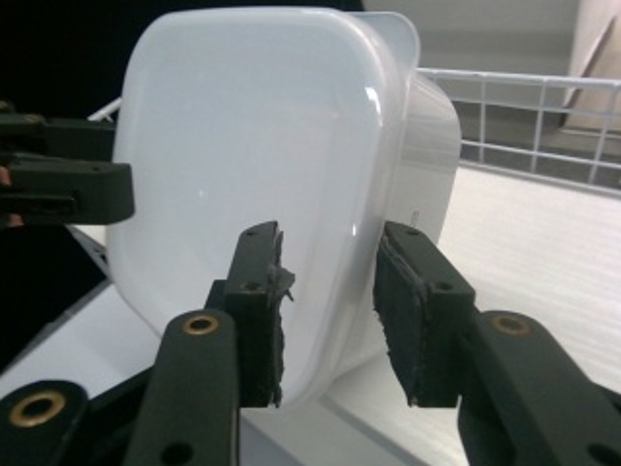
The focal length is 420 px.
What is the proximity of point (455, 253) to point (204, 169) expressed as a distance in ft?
0.378

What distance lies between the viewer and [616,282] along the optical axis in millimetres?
166

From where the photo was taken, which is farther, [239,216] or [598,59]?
[598,59]

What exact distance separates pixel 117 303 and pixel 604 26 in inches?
84.06

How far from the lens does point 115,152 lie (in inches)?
7.20

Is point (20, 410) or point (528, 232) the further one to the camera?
point (528, 232)

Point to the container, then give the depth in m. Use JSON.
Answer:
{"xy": [270, 175], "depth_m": 0.135}

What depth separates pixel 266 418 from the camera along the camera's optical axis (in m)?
0.351

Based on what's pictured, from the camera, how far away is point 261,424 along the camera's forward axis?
0.348 meters

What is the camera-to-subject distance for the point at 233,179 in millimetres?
153

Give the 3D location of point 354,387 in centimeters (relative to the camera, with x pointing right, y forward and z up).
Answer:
(1.6, 15.7, -5.7)

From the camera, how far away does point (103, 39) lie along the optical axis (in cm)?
103.2

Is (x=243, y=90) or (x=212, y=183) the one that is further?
(x=212, y=183)

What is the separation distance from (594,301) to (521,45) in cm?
154.0

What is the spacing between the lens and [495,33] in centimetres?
145.2

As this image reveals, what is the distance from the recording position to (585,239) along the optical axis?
7.20 inches

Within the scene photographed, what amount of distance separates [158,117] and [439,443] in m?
0.159

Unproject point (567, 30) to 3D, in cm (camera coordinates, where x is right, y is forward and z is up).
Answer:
(78.4, 131.2, 61.9)
